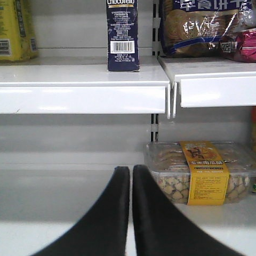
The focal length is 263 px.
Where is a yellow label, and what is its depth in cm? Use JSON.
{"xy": [204, 171], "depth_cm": 50.8}
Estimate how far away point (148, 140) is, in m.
0.669
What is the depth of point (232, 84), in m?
0.258
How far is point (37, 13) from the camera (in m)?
0.585
